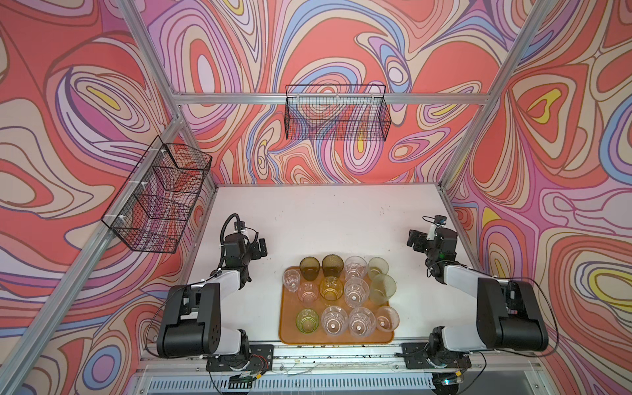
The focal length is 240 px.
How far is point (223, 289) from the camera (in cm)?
55.8
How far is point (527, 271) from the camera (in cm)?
77.0
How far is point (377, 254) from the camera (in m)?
0.987
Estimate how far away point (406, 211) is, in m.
1.133
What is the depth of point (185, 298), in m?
0.492
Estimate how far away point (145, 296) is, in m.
0.782
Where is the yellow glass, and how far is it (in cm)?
(331, 288), 87.9 cm
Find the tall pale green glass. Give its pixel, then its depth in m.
(382, 287), 0.876 m
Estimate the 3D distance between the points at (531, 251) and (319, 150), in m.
0.852
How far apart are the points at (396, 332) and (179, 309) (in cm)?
65.7
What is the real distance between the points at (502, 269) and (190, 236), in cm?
125.4
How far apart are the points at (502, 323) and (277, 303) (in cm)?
64.5
